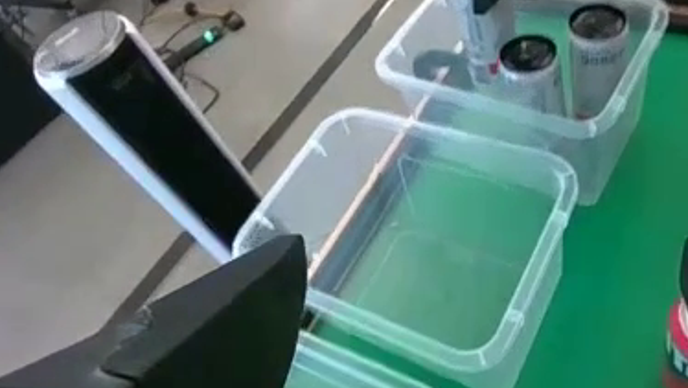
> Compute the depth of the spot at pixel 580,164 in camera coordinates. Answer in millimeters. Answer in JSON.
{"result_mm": 531}
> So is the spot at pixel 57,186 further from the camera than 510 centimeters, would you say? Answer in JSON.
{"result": false}
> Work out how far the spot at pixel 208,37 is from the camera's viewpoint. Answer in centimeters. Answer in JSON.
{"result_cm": 268.1}
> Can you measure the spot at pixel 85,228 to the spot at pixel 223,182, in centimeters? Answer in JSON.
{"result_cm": 116.5}
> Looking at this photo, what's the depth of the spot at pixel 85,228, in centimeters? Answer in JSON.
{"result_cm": 220.3}
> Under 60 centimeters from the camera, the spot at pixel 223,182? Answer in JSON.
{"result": false}
